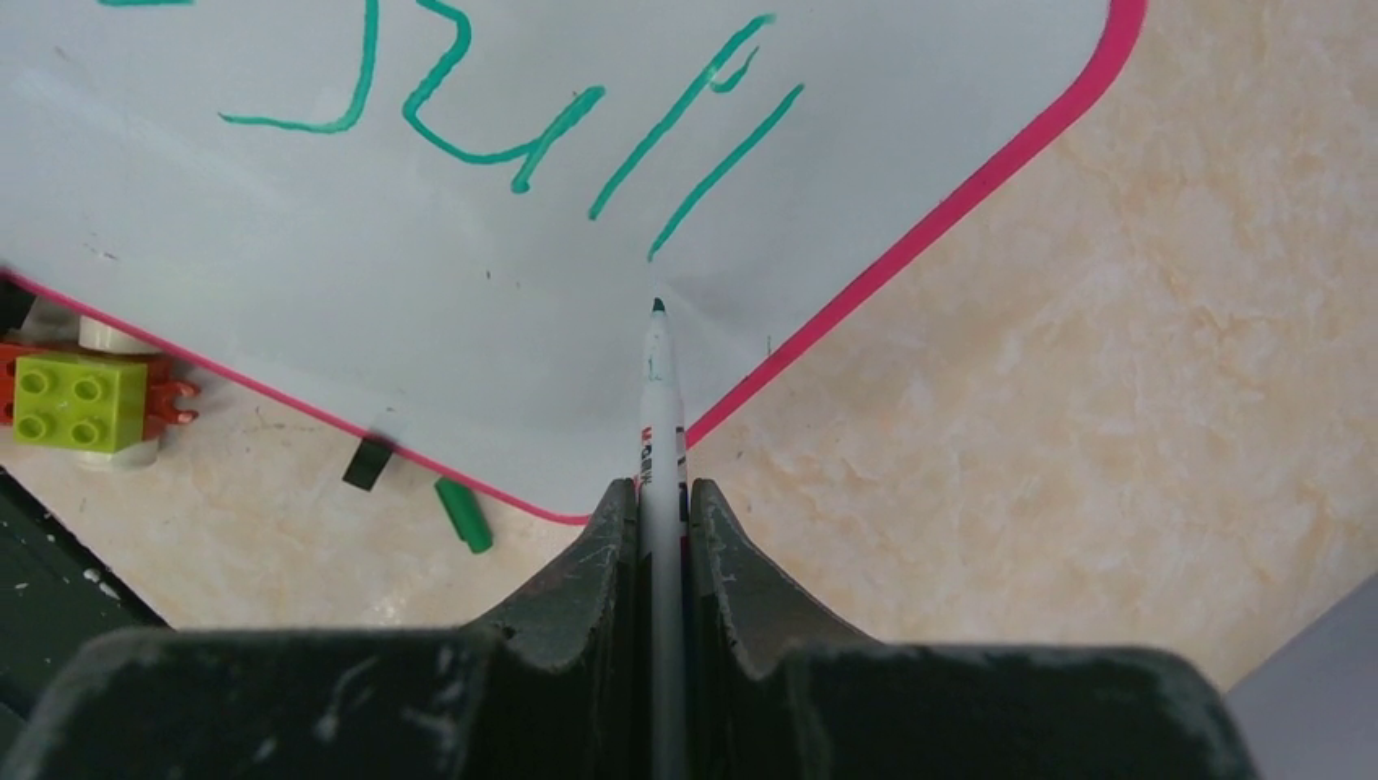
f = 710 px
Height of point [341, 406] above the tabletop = 3.6 centimeters.
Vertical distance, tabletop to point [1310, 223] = 0.0 centimeters.
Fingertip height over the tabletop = 19.2 centimeters.
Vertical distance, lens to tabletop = 33.2 centimeters.
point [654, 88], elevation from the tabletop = 18.0 centimeters.
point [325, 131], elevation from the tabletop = 13.4 centimeters.
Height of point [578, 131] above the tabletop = 16.5 centimeters.
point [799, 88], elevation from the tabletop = 19.4 centimeters.
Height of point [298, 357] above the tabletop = 5.1 centimeters.
